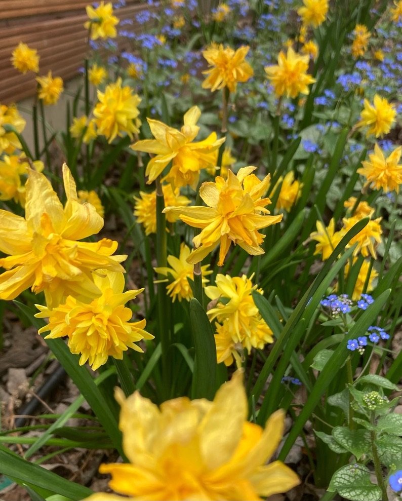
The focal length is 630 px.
Is the black hose at column 41, row 394 or is the green plant stalk at column 161, row 286 the farther one from the camera?
the black hose
The green plant stalk at column 161, row 286 is how far from the spot at pixel column 87, row 327?
0.152 m
The black hose at column 41, row 394 from the spot at pixel column 115, row 293, distance?
0.279 m
